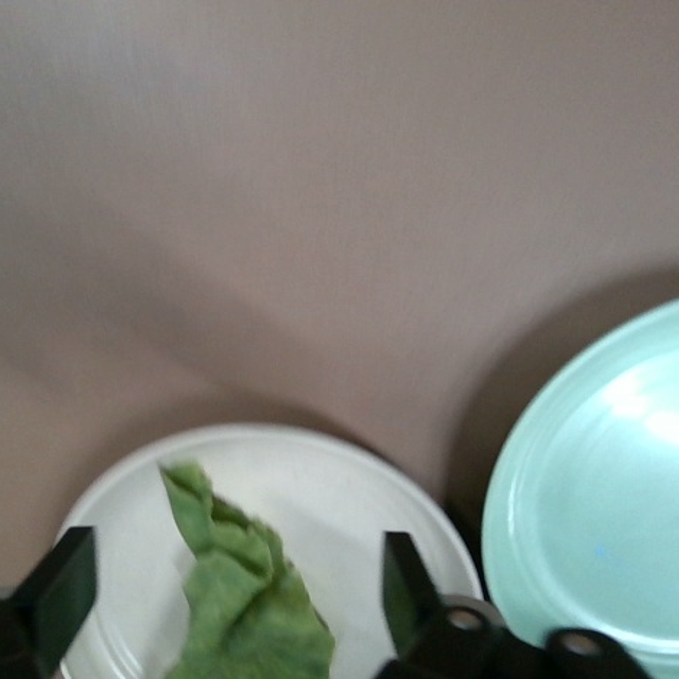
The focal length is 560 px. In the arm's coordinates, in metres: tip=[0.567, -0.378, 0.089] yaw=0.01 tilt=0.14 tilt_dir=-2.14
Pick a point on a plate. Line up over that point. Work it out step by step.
Plate: pixel (317, 487)
Going straight down, the gripper lands at: (266, 454)
Error right in the image: about 0.023 m
Error up in the image: about -0.017 m
Image right, in the arm's axes = (cos(yaw), sin(yaw)) = (cos(0.01), sin(0.01)) = (1.000, 0.010)
Image up, in the arm's axes = (-sin(yaw), cos(yaw)) = (-0.010, 1.000)
Move = error right * image right + error up * image up = 0.023 * (1.000, 0.010) + (-0.017) * (-0.010, 1.000) = (0.023, -0.017) m
Goal = tip + move = (0.567, -0.378) + (0.023, -0.017) = (0.590, -0.395) m
Length of the move = sqrt(0.023^2 + (-0.017)^2) = 0.029 m
Lined up before the move (within 0.02 m)? 0.029 >= 0.02, so no
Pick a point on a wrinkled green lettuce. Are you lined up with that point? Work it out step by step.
Wrinkled green lettuce: pixel (259, 639)
Going straight down, the gripper lands at: (266, 454)
Error right in the image: about -0.004 m
Error up in the image: about -0.086 m
Image right, in the arm's axes = (cos(yaw), sin(yaw)) = (cos(0.01), sin(0.01)) = (1.000, 0.010)
Image up, in the arm's axes = (-sin(yaw), cos(yaw)) = (-0.010, 1.000)
Move = error right * image right + error up * image up = -0.004 * (1.000, 0.010) + (-0.086) * (-0.010, 1.000) = (-0.003, -0.086) m
Goal = tip + move = (0.567, -0.378) + (-0.003, -0.086) = (0.564, -0.464) m
Length of the move = sqrt((-0.003)^2 + (-0.086)^2) = 0.086 m
Lined up (within 0.02 m)? 0.086 >= 0.02, so no
